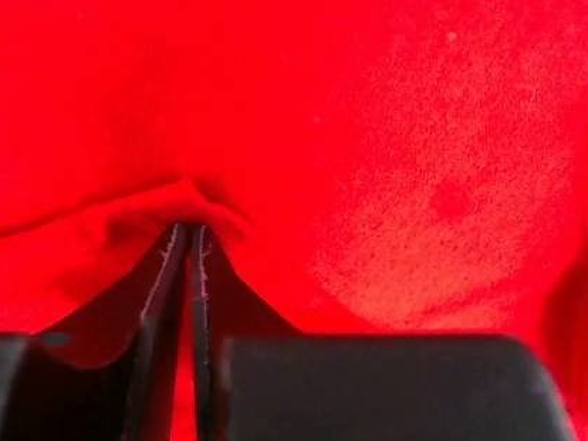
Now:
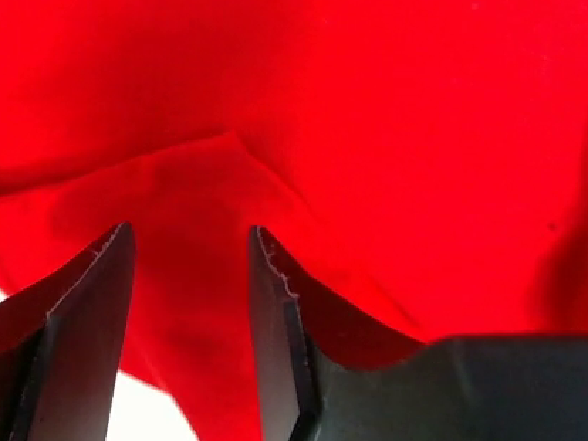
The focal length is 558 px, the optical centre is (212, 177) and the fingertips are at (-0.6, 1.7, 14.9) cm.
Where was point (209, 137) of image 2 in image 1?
[163, 186]
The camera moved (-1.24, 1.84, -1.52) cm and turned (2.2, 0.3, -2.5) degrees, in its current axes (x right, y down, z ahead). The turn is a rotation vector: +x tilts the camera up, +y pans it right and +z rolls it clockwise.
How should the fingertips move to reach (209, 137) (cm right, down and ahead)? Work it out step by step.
Match in image 1: (163, 186)
Lens distortion: small
Without the rotation = (163, 186) rotated by (-2.2, -0.3, 2.5) degrees = (159, 205)
Disparity in y = 205 - 137 = 68 px
Pixels from centre = 205 - 177 = 28 px
Depth = (focal length · move down - pixels from centre · move ahead) / disparity = (558 · 1.84 - 28 · (-1.52)) / 68 = (1026.72 - (-42.56)) / 68 = 1069.28 / 68 = 15.7 cm
Right of the camera = (x - centre x) · depth / focal length = (209 - 212) · 15.7 / 558 = -0.1 cm
Down from the camera = (y - centre y) · depth / focal length = (137 - 177) · 15.7 / 558 = -1.1 cm
From the fingertips = (right, down, depth) - fingertips = (-0.1, -1.1, 15.7) - (-0.6, 1.7, 14.9) = (0.5, -2.8, 0.8) cm
Is that point where the fingertips would close? no
